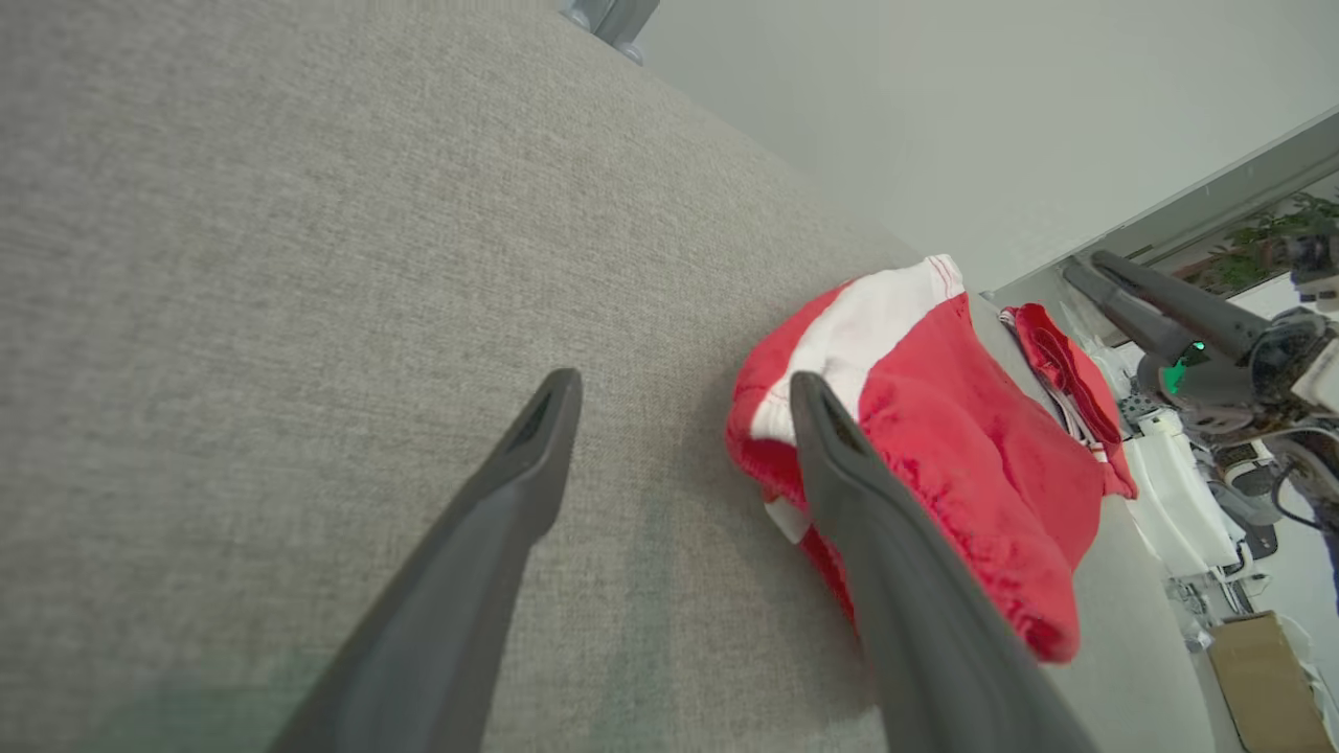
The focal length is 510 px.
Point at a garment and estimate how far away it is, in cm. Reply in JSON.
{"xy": [974, 446], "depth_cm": 20.5}
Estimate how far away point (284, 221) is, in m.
0.115
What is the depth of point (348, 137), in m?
0.135
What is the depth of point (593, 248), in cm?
17.2
